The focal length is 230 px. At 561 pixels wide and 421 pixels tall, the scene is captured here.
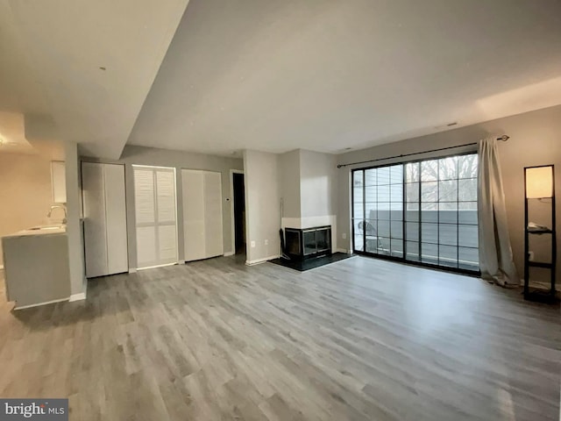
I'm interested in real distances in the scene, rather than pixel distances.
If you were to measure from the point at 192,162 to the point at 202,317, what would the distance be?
144 inches

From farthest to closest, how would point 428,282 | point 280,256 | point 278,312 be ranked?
1. point 280,256
2. point 428,282
3. point 278,312

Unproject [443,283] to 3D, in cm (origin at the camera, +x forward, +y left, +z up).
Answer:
(355, -253, -114)

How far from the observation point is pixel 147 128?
356 cm

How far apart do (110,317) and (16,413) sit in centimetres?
130

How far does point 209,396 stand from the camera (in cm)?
156

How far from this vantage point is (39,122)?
107 inches

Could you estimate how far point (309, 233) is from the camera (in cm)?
537

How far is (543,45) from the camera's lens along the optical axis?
1.87 m

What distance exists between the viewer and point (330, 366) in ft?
5.98

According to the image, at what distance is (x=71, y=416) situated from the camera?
1.41 metres

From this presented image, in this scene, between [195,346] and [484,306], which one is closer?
[195,346]

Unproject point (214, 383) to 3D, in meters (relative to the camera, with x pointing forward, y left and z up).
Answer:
(1.67, 0.48, -1.27)

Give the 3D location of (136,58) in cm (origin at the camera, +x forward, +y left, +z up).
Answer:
(144, 91, 96)

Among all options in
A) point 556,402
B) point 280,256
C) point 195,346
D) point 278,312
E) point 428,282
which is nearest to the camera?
point 556,402

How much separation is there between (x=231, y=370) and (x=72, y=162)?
351 centimetres

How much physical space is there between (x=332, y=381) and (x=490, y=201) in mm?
3760

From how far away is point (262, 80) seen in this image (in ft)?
7.42

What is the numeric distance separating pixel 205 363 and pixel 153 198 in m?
3.88

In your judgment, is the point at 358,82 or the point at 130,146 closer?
the point at 358,82

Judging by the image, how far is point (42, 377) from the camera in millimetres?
1752

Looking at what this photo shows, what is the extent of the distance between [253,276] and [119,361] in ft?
7.88

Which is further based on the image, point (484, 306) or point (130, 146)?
point (130, 146)
